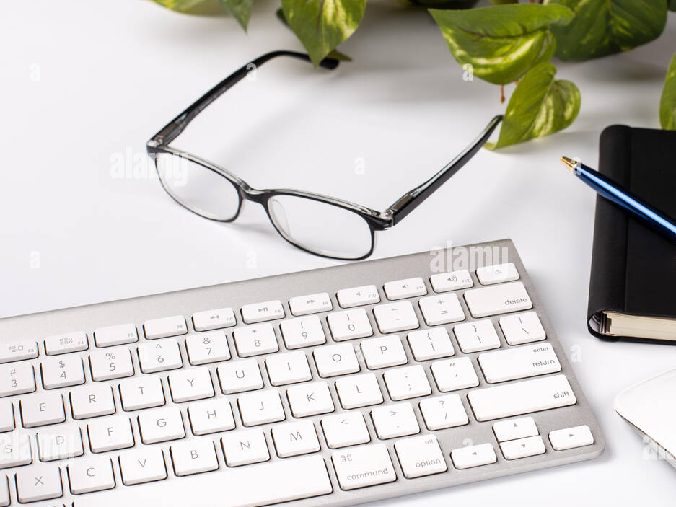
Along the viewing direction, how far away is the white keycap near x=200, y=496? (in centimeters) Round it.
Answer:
The distance between the lens and the white keycap near x=200, y=496 is 46 centimeters.
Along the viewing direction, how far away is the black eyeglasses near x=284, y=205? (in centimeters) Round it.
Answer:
The distance between the lens and the black eyeglasses near x=284, y=205 is 57 centimeters.
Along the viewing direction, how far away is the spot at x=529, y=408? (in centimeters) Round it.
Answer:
The distance between the lens and the spot at x=529, y=408 is 49 centimeters.
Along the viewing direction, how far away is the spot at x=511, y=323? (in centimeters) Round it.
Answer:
The distance between the lens and the spot at x=511, y=323 is 52 centimeters.
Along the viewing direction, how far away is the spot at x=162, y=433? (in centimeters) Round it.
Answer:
The distance between the lens and the spot at x=162, y=433 is 47 centimeters.
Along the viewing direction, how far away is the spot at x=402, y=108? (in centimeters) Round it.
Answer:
The distance between the lens and the spot at x=402, y=108 is 64 centimeters.
